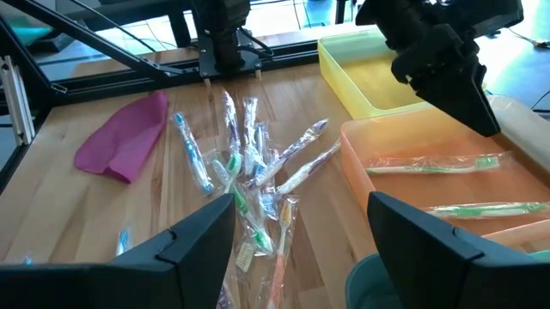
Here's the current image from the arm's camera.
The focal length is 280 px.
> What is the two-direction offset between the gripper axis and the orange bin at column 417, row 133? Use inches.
Right 7.4 in; down 2.3 in.
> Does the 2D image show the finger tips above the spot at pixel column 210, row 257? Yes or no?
Yes.
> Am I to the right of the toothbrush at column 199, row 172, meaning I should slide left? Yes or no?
Yes.
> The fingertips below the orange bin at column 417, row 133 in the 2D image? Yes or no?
Yes.
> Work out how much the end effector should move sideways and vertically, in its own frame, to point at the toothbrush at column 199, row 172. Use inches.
Left 4.9 in; down 4.1 in.
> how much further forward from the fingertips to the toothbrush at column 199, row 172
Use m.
Approximately 0.260 m.
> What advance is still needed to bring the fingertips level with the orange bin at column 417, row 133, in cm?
Approximately 29.6 cm.
